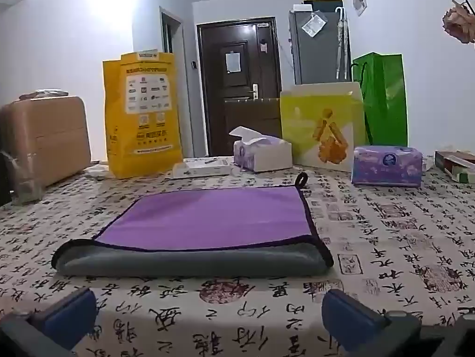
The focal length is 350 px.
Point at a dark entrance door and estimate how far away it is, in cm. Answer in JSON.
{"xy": [238, 83], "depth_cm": 490.9}
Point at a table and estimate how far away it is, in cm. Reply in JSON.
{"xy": [443, 247], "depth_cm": 33.2}
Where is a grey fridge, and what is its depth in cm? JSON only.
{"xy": [317, 41], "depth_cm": 295.5}
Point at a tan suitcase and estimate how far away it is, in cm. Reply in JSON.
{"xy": [47, 139], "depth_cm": 79.8}
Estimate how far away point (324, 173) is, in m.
0.71
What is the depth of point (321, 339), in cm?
24.0
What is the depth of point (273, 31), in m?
4.51
